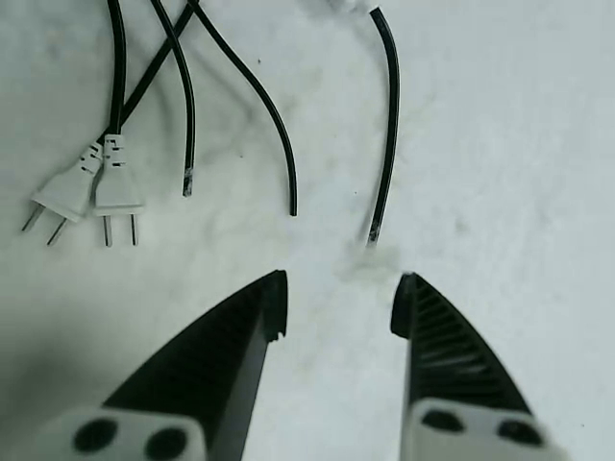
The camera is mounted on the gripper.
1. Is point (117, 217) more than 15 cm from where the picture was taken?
yes
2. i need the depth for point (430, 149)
23.9 cm
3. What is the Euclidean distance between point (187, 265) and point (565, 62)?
23.8 cm
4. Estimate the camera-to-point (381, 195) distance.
23.2 cm
